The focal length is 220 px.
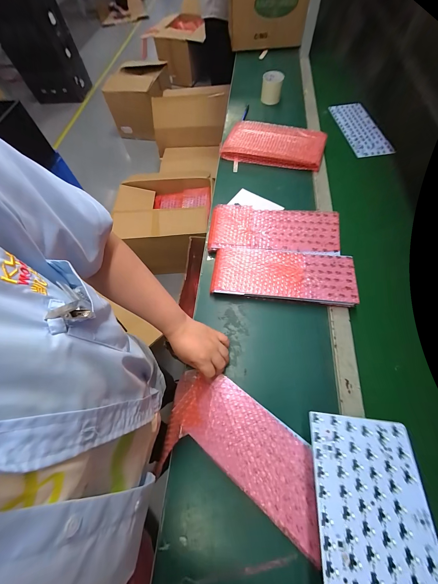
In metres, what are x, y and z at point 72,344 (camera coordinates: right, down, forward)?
(-0.107, 0.039, 0.162)

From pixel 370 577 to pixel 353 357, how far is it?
0.296 metres

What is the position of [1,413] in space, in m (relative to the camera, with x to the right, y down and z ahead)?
(-0.124, 0.069, 0.126)

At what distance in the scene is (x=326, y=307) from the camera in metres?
0.492

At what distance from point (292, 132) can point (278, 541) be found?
1001 millimetres

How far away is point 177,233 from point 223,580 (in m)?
1.078

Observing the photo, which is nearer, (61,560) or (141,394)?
(61,560)

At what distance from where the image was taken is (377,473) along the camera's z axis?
277mm

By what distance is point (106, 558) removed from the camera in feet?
0.575

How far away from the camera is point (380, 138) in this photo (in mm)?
746

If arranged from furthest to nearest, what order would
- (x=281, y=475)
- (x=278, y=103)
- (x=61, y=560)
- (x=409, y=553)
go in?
(x=278, y=103) → (x=281, y=475) → (x=409, y=553) → (x=61, y=560)

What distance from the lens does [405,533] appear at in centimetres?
24.6

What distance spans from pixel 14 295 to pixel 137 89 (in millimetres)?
2321

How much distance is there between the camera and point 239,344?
47.7 centimetres

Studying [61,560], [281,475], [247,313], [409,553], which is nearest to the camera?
[61,560]

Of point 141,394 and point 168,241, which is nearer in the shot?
point 141,394

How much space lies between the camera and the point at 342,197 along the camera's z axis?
1.108 metres

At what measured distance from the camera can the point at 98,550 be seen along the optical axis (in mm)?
167

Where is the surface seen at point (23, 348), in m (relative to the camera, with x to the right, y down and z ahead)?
(-0.119, 0.035, 0.136)

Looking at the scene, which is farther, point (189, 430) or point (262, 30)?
point (262, 30)

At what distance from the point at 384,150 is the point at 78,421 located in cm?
101.1

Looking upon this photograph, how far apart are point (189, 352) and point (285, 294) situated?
24.1 cm

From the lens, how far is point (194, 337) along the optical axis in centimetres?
39.8
